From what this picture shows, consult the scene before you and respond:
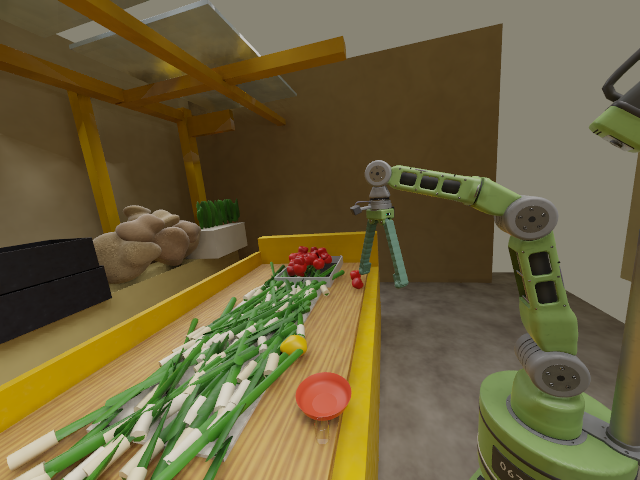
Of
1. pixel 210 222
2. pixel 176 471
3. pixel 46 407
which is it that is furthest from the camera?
pixel 210 222

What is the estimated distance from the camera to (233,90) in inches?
120.21

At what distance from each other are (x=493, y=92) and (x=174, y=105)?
5510 millimetres

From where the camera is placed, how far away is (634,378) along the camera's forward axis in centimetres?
58.4

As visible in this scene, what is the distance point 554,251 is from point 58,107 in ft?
15.59

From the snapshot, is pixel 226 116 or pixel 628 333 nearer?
pixel 628 333

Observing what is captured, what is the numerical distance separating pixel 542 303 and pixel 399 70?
4.56 m

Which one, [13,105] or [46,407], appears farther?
[13,105]

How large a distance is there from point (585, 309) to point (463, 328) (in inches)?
68.09

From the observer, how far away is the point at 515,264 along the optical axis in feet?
2.30

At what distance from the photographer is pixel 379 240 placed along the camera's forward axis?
4.71 m

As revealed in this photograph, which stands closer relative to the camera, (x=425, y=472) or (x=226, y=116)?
(x=425, y=472)

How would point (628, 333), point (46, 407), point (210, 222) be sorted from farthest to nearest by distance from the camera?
point (210, 222) → point (46, 407) → point (628, 333)

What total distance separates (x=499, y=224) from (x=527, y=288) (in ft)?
0.58

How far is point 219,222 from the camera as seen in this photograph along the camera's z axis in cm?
422.8

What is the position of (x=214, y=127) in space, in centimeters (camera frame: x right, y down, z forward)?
(-172.8, -184.3, 409.0)

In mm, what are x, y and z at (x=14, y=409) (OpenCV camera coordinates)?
(-1494, 829, 1221)

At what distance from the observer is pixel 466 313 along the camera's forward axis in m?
3.47

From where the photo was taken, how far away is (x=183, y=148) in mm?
4262

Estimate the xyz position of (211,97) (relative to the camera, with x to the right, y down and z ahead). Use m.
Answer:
(-1.751, -2.299, 4.029)

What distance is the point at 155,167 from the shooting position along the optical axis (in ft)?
14.09

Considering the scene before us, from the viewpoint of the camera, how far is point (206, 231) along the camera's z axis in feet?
12.77

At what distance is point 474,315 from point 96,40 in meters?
5.31
